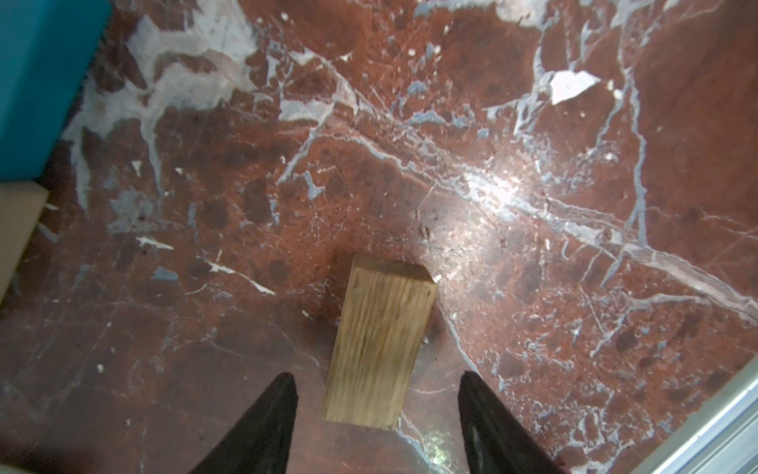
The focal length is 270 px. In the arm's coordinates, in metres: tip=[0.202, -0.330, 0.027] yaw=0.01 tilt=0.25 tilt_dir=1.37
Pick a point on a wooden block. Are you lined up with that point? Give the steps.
Wooden block: pixel (379, 345)
Where the gripper would land: (376, 380)
Offset right in the picture ≈ 0.000 m
Offset up in the picture ≈ 0.014 m
Picture right, in the arm's axes = (cos(yaw), sin(yaw)) = (cos(0.01), sin(0.01)) = (1.000, 0.010)
Picture up, in the arm's axes = (-sin(yaw), cos(yaw)) = (-0.010, 1.000)
Move = offset right * picture right + offset up * picture up = 0.000 * (1.000, 0.010) + 0.014 * (-0.010, 1.000) = (0.000, 0.014) m
New position = tip + move = (0.202, -0.330) + (0.000, 0.014) = (0.202, -0.316) m
Distance to move = sqrt(0.000^2 + 0.014^2) = 0.014 m
Lined up (within 0.02 m)? 0.014 < 0.02, so yes
